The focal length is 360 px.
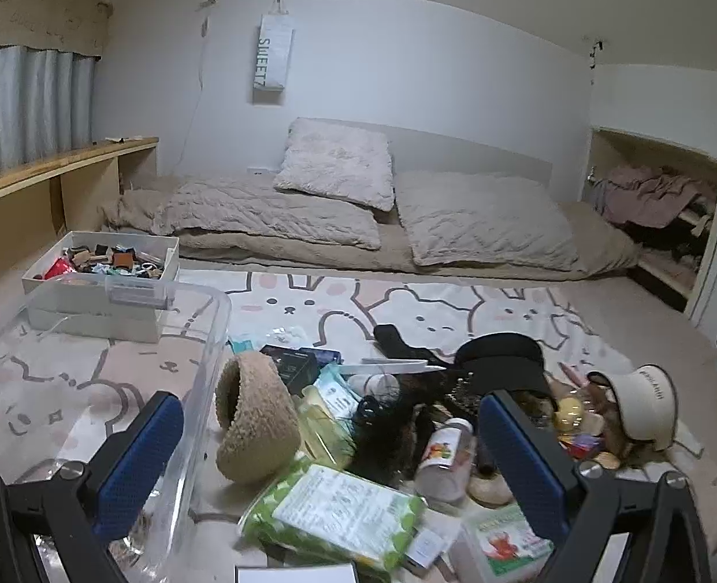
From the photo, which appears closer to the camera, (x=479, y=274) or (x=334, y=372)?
(x=334, y=372)

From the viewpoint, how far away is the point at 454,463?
1.249ft

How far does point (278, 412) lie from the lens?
1.152ft

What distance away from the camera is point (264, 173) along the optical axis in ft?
4.231

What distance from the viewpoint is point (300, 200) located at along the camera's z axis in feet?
3.500

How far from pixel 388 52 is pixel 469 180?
592mm

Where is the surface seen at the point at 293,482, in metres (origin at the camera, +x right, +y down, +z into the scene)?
(-0.068, 0.212, 0.350)

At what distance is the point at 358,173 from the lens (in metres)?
1.118

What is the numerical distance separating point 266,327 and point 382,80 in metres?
1.059

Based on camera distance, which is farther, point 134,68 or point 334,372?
point 134,68

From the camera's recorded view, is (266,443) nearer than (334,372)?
Yes

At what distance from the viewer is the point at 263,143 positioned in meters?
1.258

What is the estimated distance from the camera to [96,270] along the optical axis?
586 millimetres

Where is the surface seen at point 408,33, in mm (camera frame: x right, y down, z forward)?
(219, -1008, 1116)

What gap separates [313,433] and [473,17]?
157.2 cm

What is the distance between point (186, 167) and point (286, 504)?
1.331m

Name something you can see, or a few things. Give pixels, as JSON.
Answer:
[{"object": "clear container", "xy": [43, 360]}]

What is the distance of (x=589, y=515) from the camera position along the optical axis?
0.171 feet
